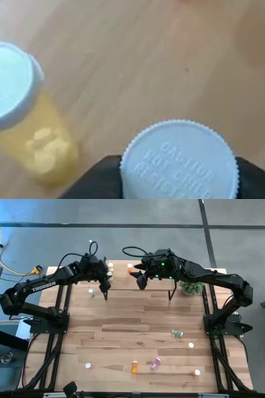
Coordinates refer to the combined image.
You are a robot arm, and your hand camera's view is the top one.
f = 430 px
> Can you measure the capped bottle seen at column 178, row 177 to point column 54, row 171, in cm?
7.8 cm
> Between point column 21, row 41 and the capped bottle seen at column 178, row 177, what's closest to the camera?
the capped bottle seen at column 178, row 177
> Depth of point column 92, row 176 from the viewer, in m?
0.091 m
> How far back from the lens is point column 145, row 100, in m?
0.179 m
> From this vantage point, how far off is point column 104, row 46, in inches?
7.7 in
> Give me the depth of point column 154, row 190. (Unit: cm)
9.3 cm
